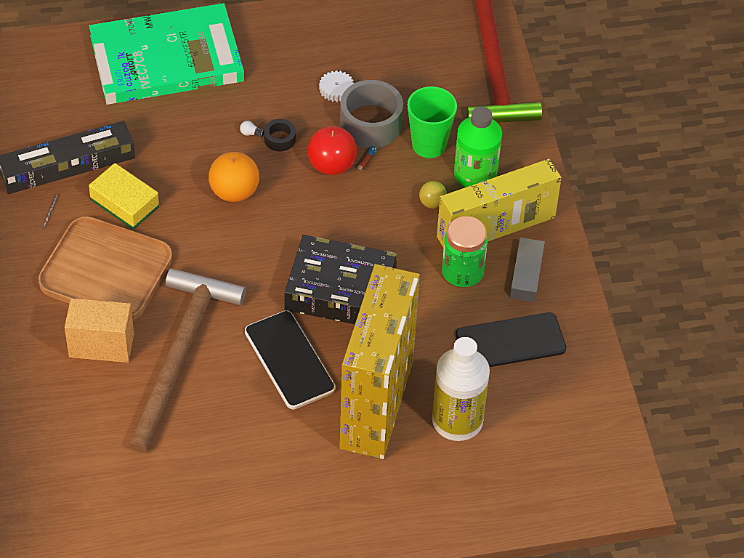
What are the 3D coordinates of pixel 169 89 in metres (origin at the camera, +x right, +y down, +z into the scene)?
(-0.305, -0.286, 3.251)

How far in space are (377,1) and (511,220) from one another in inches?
19.56

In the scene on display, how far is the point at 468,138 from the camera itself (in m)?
3.093

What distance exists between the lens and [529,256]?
10.056ft

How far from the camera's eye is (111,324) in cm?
291.5

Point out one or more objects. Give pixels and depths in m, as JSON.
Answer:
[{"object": "bulb", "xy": [251, 129], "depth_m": 3.200}, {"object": "ball", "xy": [431, 194], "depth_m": 3.112}]

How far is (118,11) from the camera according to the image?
14.408ft

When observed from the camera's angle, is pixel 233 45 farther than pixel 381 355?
Yes

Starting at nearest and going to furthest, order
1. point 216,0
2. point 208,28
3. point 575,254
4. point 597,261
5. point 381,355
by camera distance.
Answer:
point 381,355, point 575,254, point 208,28, point 597,261, point 216,0

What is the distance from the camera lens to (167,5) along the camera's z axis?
14.451 feet

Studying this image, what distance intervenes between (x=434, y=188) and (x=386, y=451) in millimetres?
430

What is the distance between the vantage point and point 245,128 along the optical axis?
10.494ft

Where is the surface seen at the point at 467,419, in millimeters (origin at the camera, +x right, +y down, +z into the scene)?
(127, 187, 2866)

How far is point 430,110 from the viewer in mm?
3192

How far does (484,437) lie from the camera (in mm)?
2910

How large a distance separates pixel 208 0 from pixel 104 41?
114.9 cm

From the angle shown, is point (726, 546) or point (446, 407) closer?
point (446, 407)

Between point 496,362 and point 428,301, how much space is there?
0.465 ft
